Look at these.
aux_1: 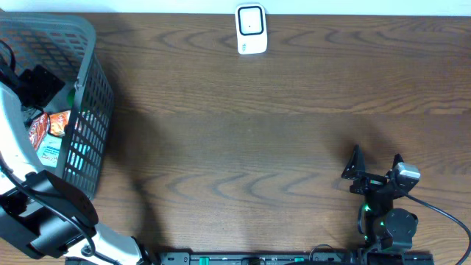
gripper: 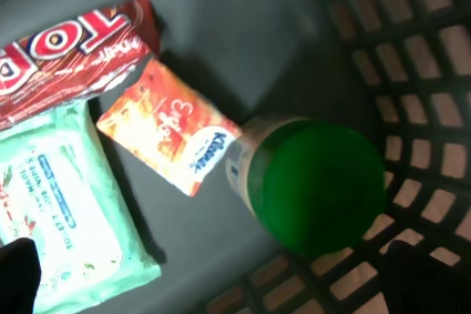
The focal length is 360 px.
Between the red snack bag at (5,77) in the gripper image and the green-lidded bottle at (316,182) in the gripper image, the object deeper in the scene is the red snack bag.
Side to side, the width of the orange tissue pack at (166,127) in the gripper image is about 7 centimetres.
